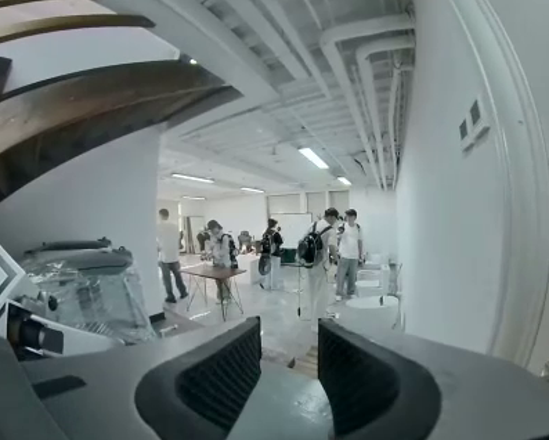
> How do point (132, 338) and point (414, 130) compare, which is closer to the camera?
Point (132, 338).
> How do point (416, 328) and point (172, 321) compare, which is closer to the camera?
Point (416, 328).
> How do point (418, 148) and point (396, 78) compare, which is closer to the camera?
Point (396, 78).
> Please determine how far apart point (418, 148) and point (414, 130) are.
About 20 centimetres.
> Camera-to-point (433, 305) range?
About 88 centimetres.
> How long would a straight line from point (433, 305) to point (172, 321) be?
About 273 centimetres.
